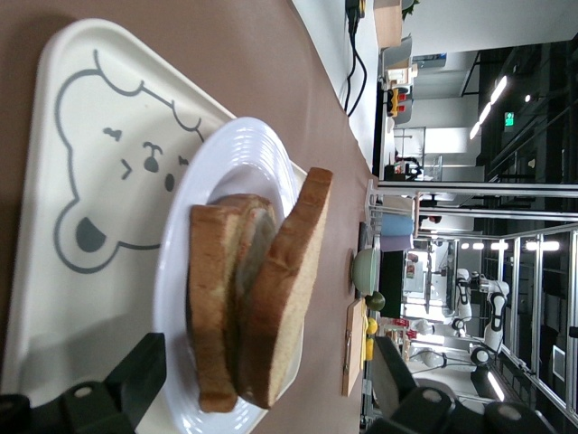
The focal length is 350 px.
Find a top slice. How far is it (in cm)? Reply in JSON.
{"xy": [287, 289], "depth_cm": 16.9}
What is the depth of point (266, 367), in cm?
17.1
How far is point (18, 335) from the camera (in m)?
0.130
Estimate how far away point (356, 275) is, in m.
0.956
